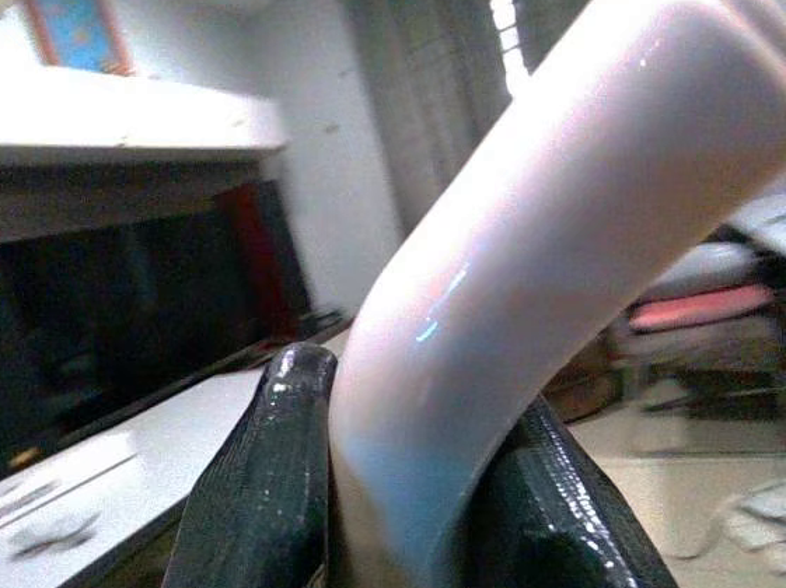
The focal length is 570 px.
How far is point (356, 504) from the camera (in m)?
0.07
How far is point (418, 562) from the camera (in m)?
0.07
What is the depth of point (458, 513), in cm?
6.4
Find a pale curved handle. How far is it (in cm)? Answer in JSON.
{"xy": [510, 247], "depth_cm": 5.8}
